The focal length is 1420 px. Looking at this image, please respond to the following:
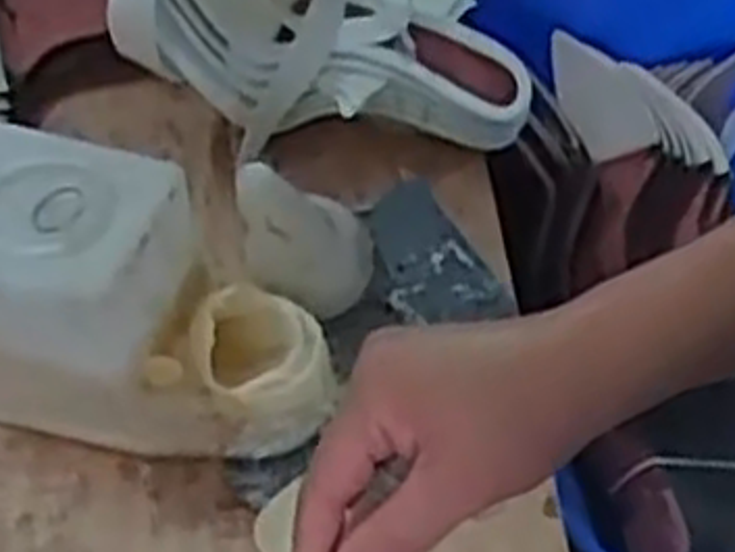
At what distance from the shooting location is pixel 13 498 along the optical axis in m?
0.76

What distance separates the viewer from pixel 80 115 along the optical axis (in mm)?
952

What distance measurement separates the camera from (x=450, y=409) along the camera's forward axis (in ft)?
1.46

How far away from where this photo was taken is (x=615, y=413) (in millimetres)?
468

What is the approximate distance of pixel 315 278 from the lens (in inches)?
31.41

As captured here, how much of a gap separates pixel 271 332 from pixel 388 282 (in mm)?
79

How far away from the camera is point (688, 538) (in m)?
0.93

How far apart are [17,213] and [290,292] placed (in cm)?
15.5

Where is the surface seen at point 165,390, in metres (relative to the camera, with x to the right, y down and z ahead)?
(-0.103, 0.060, 0.753)

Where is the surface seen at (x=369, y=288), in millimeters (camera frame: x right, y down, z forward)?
(2, 7, 830)

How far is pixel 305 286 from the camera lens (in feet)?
2.62

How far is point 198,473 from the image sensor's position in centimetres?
76.8

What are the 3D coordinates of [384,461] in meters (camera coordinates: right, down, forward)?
(0.006, 0.062, 0.475)

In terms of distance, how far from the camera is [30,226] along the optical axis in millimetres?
729
